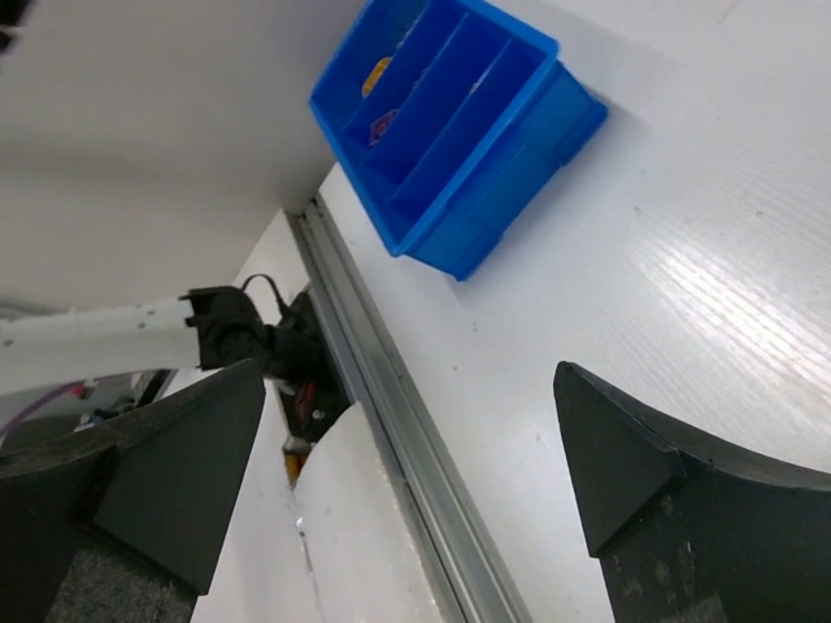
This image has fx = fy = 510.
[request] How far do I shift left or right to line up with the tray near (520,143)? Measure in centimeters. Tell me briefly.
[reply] 7.4 cm to the right, more or less.
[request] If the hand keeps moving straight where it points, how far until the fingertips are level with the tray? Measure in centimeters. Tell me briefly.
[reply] 26.2 cm.
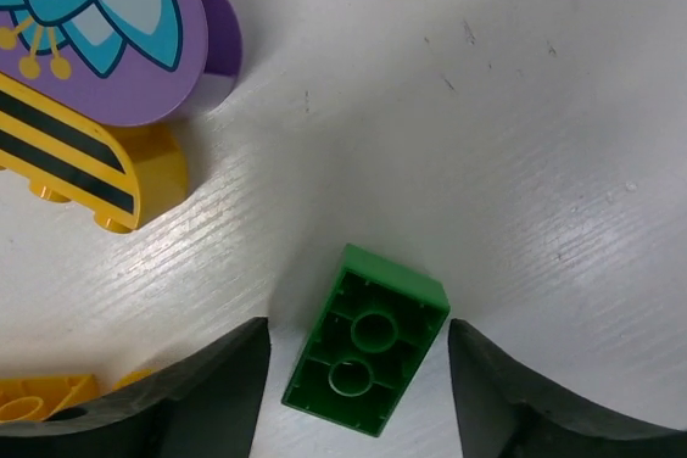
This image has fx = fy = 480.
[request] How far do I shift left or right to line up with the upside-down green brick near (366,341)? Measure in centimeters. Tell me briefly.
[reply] 0.3 cm to the right, more or less.
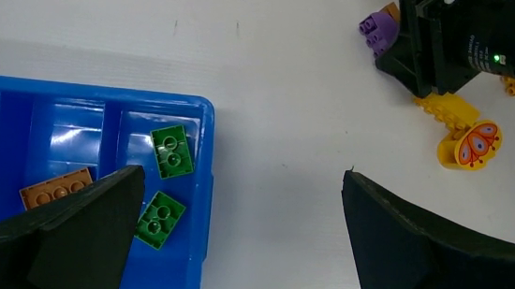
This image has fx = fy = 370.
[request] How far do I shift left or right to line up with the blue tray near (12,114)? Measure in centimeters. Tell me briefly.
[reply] 20.3 cm to the left, more or less.
